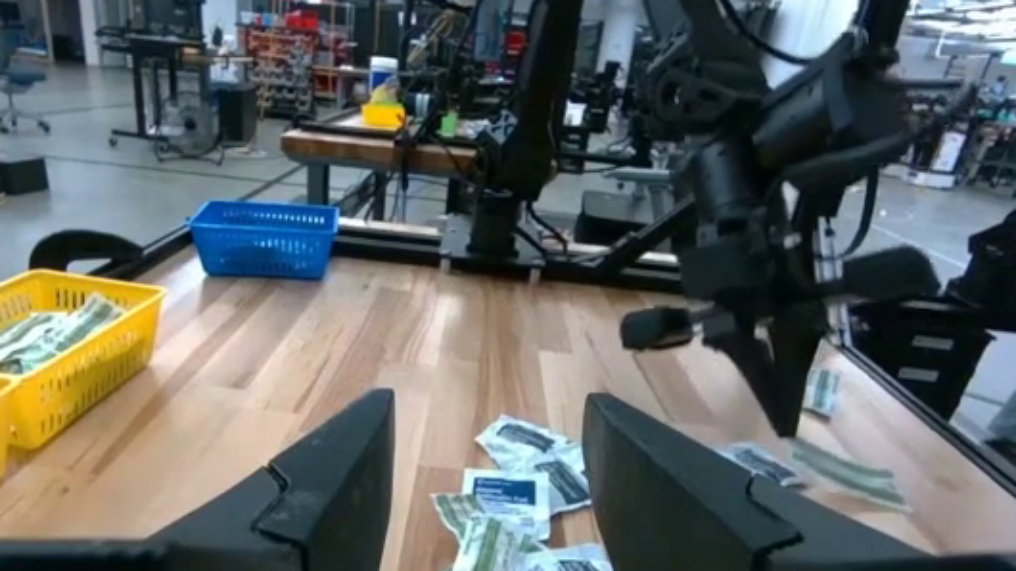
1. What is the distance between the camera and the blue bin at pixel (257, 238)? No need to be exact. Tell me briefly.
Maybe 66 centimeters.
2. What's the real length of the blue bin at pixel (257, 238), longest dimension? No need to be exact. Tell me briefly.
around 14 centimeters
